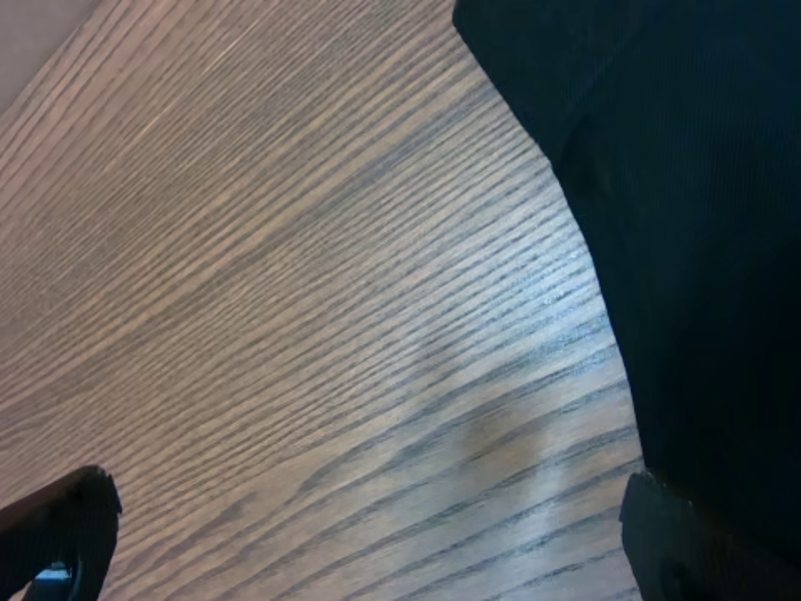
Query: How far left or right, up or down, and forward or back must the fingertips move to reach the black garment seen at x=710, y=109? A rough figure will do. Spell it out.
Result: Right nine centimetres / up six centimetres / forward eight centimetres.
